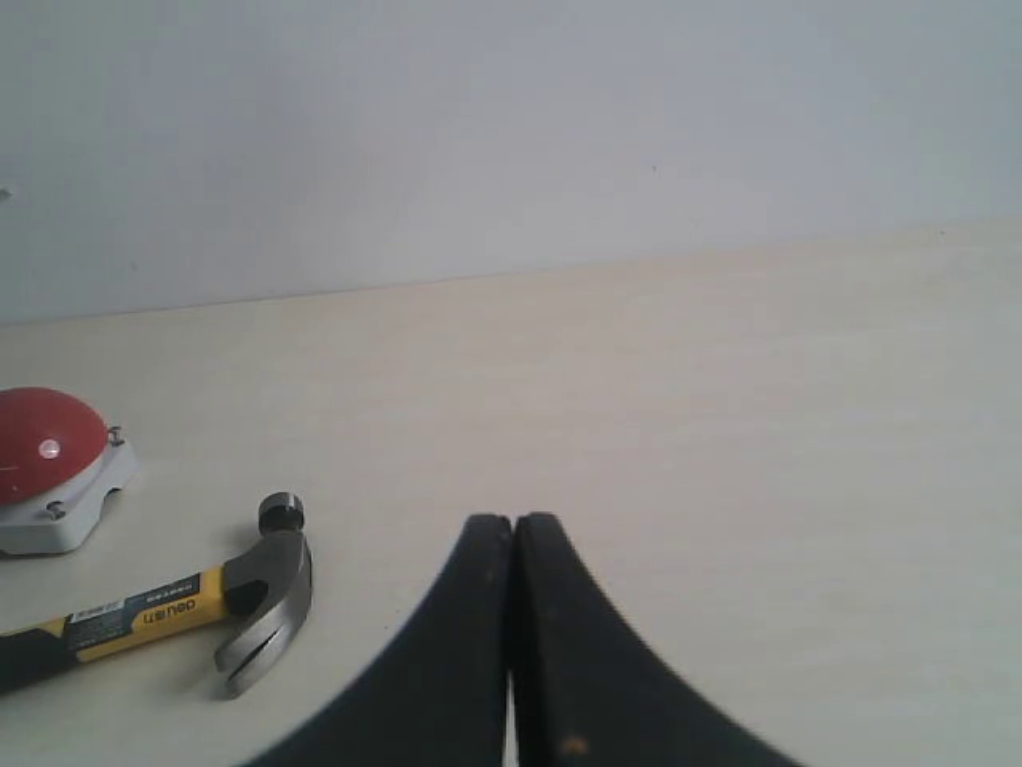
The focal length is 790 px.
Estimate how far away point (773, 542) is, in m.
0.381
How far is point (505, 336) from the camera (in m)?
0.587
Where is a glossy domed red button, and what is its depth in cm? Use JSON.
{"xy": [51, 432], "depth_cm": 42.5}
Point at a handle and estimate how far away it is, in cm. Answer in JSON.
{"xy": [40, 651], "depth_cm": 35.2}
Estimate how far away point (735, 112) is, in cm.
61.1
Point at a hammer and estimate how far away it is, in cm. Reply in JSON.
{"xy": [264, 587], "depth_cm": 36.6}
